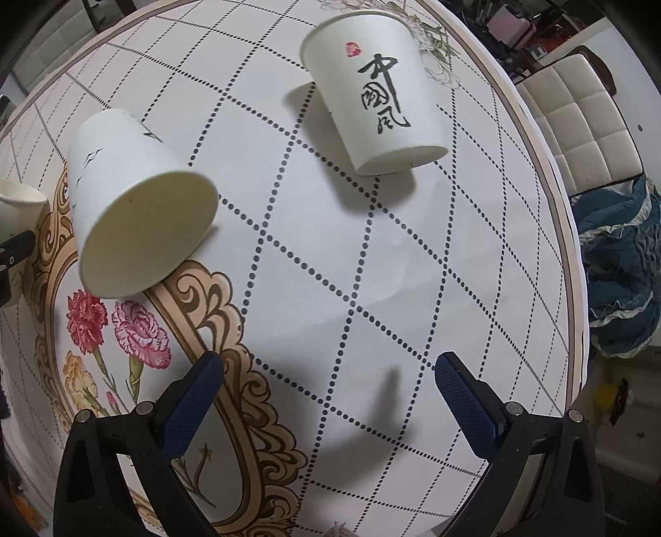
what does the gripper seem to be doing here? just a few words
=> picking up or arranging paper cups
If I'm looking through this camera, how far away is the flower medallion near <123, 330>?
=> 11.6 cm
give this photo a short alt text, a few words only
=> open gripper over paper cups on a patterned table
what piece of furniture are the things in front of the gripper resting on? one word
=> table
